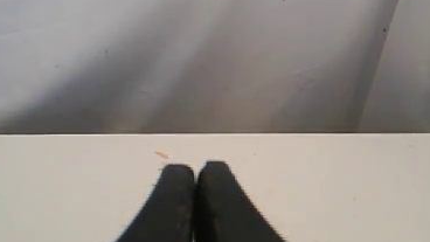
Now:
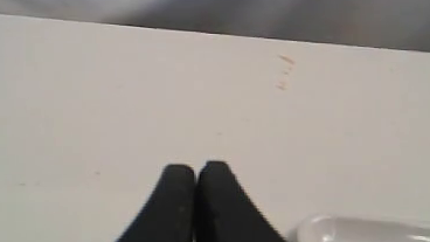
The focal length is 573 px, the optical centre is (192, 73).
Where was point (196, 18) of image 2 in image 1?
[76, 114]
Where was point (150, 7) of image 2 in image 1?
[27, 109]
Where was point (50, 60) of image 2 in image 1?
out of view
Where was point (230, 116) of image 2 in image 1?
[107, 223]
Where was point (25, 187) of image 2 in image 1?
out of view
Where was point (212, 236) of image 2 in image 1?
on the gripper
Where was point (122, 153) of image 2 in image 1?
out of view
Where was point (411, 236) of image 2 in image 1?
out of view
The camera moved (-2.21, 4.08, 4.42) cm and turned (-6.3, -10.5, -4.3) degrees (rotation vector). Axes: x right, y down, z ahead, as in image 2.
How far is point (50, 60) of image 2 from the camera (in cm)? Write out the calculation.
Same point in image 1: out of view, so can't triangulate
Depth ≈ 60.5 cm
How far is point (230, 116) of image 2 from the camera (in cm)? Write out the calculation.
Same point in image 1: (107, 223)
Lens distortion: small
Corrected for the turn = (107, 223) rotated by (6.3, 10.5, 4.3) degrees = (205, 153)
Disparity in y = 153 − 116 = 37 px
Pixels from centre = 153 − 73 = 80 px
Depth = (focal length × move down − pixels from centre × move ahead) / disparity = (573 × 4.08 − 80 × 4.42) / 37 = (2337.84 − 353.6) / 37 = 1984.24 / 37 = 53.6 cm
